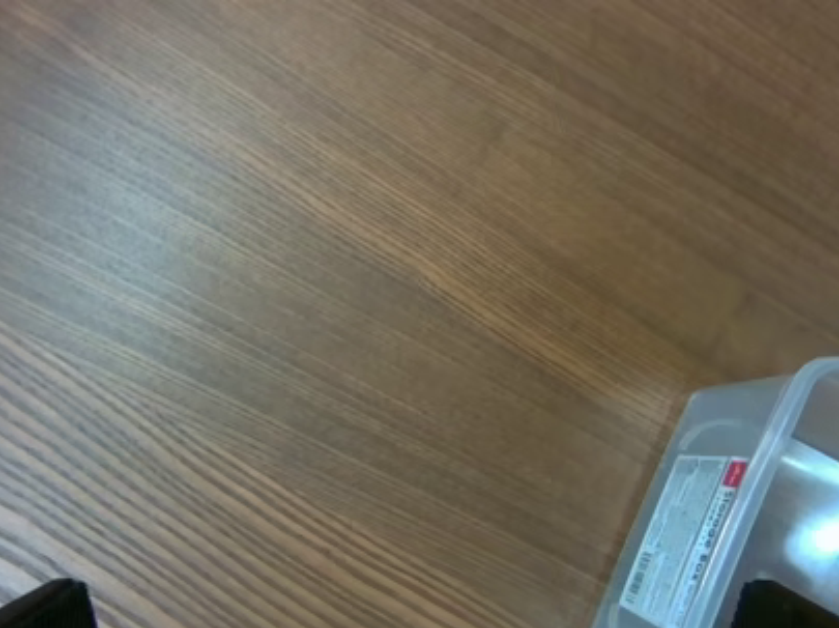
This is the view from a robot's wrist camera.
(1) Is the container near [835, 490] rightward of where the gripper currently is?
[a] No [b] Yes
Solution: [b]
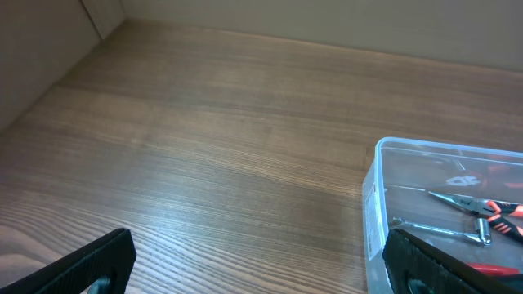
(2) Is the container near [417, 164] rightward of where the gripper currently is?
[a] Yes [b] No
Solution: [a]
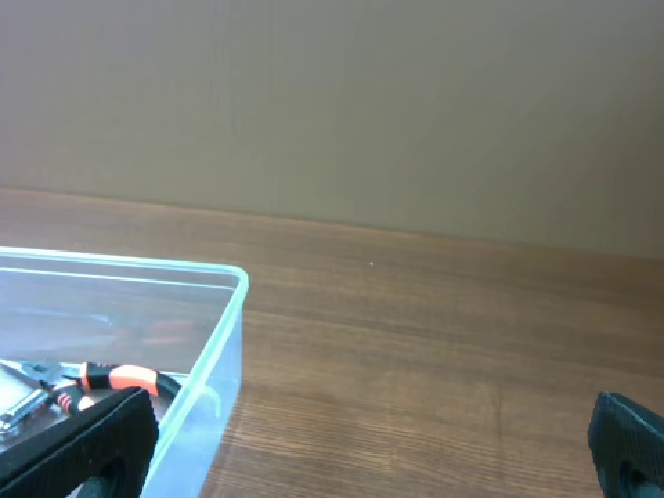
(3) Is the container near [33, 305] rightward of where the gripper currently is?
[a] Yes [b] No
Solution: [b]
